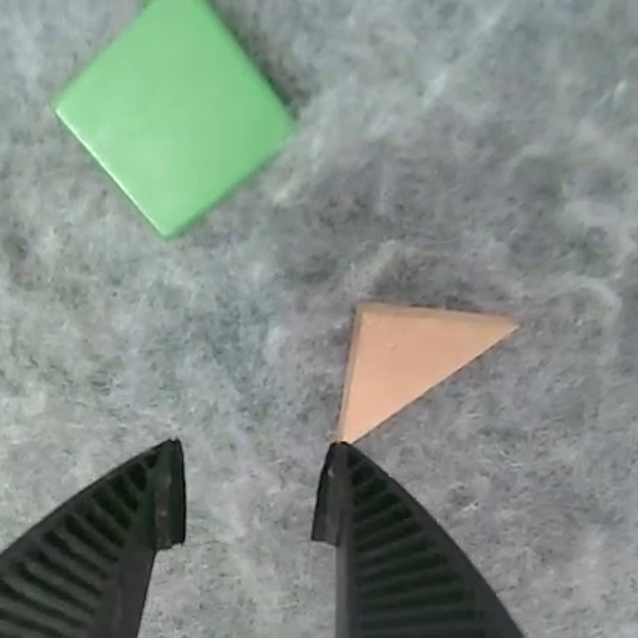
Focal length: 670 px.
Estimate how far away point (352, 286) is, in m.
0.15
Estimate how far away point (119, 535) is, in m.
0.10
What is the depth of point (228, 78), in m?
0.13
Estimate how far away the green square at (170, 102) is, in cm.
12.3
